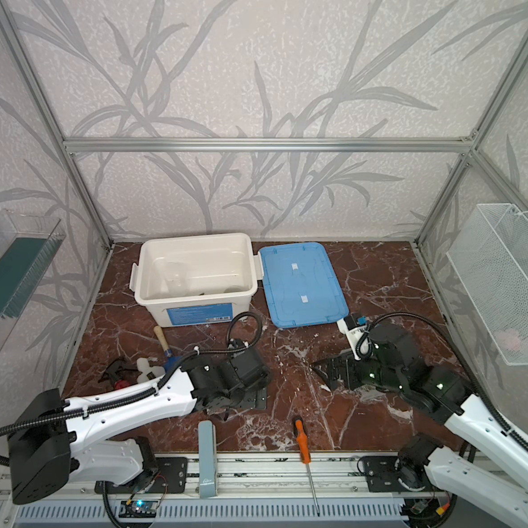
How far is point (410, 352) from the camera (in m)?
0.566
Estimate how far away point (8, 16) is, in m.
0.730
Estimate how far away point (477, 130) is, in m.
0.933
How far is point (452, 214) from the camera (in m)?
1.112
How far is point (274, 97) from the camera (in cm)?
88.8
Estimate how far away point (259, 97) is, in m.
0.888
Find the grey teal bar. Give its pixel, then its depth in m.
(207, 430), 0.761 m
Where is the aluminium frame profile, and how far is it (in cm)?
(74, 145), 95.7 cm
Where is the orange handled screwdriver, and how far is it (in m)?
(300, 427), 0.793 m
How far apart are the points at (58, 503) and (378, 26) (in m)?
1.292
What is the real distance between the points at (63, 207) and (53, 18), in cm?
47.6
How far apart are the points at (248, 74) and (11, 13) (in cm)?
54.4
